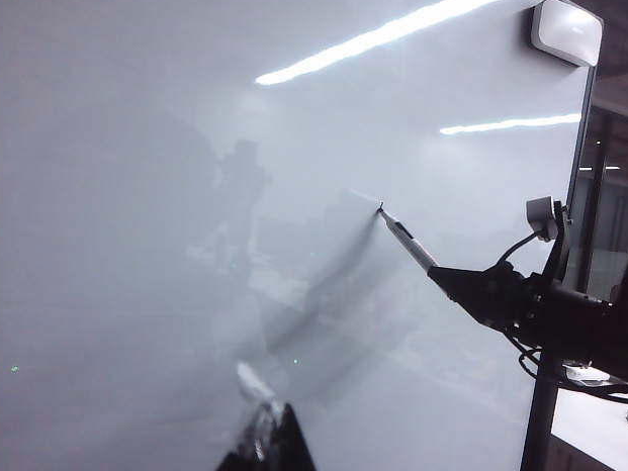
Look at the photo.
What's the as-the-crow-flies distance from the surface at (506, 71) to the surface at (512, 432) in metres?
0.514 m
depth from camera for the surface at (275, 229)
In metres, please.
0.475 m
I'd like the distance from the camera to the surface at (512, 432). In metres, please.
0.682 m
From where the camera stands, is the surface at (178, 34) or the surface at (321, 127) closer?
The surface at (178, 34)
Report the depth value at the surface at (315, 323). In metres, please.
0.510 m
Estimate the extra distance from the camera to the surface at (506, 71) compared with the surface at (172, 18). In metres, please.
0.192 m
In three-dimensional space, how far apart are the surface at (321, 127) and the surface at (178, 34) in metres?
0.160 m
